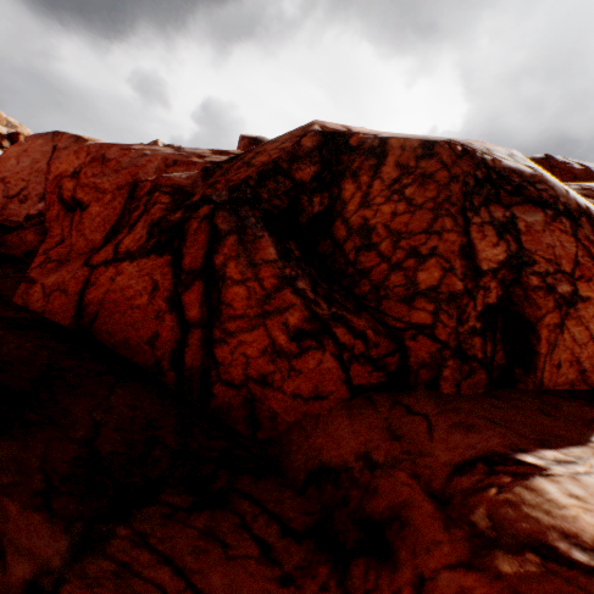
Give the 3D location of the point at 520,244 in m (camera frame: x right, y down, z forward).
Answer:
(4.76, -1.14, 8.36)

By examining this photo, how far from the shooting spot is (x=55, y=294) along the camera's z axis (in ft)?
34.8

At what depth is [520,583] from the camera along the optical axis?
440 centimetres

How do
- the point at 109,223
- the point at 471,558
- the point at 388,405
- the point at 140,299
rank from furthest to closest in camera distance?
the point at 109,223 > the point at 140,299 > the point at 388,405 > the point at 471,558

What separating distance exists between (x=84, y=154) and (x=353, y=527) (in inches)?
502

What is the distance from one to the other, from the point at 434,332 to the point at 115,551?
619cm

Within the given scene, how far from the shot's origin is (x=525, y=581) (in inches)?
174

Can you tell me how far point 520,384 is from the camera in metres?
8.51

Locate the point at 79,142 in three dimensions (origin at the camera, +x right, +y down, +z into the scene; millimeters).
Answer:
(-16219, -11607, 28489)

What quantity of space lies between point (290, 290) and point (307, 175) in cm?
343

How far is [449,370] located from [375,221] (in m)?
3.59

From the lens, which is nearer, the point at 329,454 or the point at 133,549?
the point at 133,549

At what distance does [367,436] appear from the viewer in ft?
22.9

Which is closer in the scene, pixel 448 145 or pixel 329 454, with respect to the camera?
pixel 329 454

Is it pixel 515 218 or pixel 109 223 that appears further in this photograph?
pixel 109 223

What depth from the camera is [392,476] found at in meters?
6.29

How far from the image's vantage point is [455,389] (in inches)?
304

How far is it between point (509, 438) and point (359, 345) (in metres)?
2.90

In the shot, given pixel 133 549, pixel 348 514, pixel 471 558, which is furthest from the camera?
pixel 348 514

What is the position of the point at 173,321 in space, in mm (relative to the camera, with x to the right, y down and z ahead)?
(-2877, 552, 9088)

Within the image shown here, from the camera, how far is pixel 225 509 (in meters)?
5.96

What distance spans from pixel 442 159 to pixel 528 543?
23.7ft

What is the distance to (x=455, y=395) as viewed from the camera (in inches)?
299
